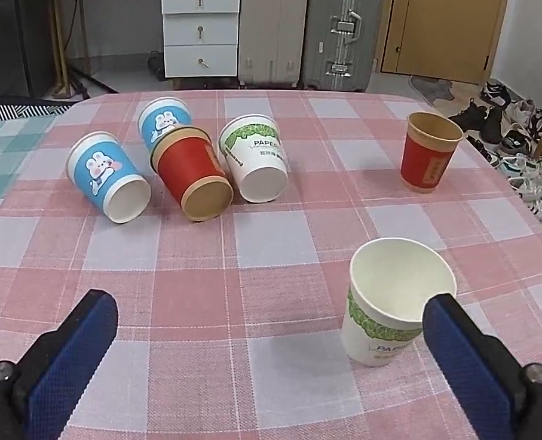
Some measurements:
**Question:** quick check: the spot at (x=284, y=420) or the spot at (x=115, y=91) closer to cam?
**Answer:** spot at (x=284, y=420)

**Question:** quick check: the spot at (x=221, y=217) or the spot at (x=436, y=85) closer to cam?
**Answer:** spot at (x=221, y=217)

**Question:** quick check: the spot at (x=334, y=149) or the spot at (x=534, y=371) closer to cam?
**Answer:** spot at (x=534, y=371)

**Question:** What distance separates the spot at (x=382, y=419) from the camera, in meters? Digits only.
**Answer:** 0.237

